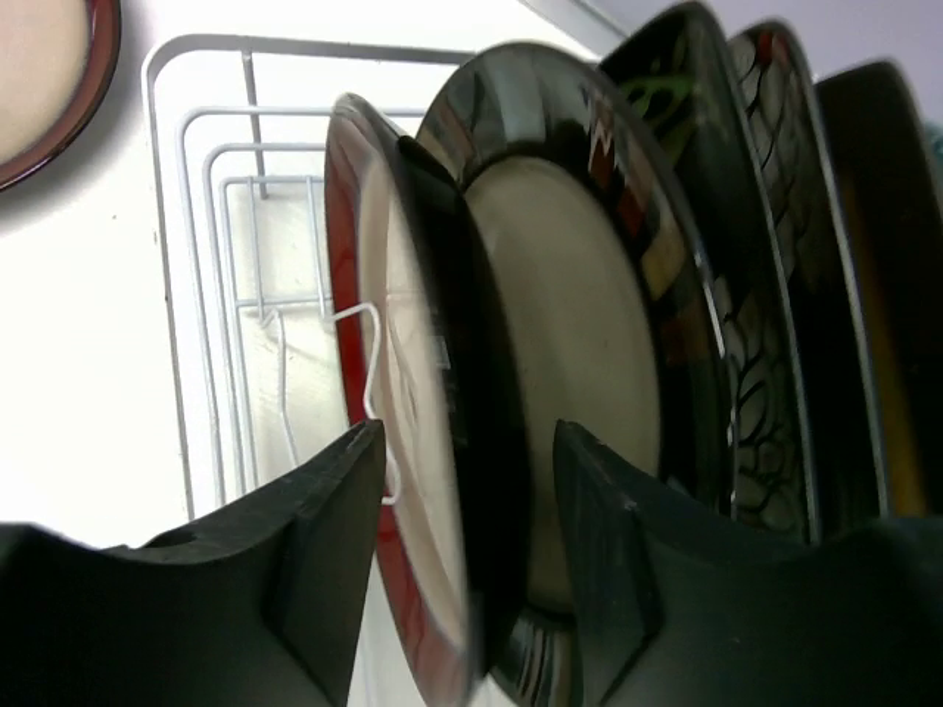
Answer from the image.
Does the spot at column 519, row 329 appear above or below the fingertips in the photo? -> In the photo, the spot at column 519, row 329 is above the fingertips.
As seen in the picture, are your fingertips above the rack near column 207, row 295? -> No.
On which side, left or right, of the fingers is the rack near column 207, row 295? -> Left, that's it.
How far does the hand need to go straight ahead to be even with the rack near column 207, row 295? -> Approx. 132 mm.
